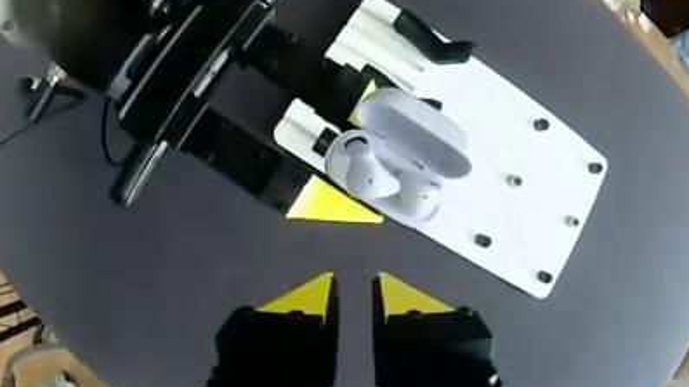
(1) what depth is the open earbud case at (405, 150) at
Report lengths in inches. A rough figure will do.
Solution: 5
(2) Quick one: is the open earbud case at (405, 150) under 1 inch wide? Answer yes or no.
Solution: no
